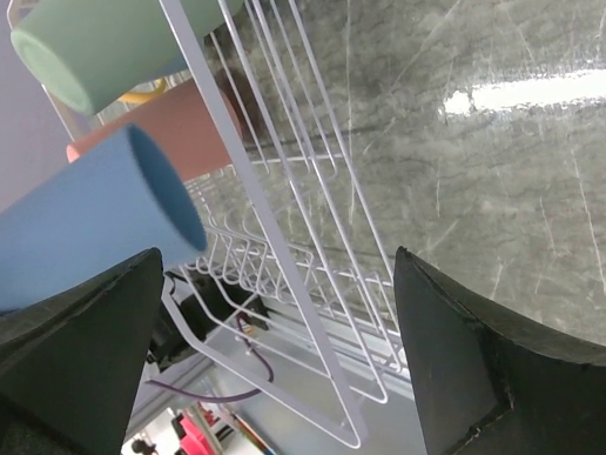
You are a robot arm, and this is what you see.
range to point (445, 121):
11.0 inches.
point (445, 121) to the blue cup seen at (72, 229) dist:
8.6 inches.
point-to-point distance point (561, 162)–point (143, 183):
8.5 inches.
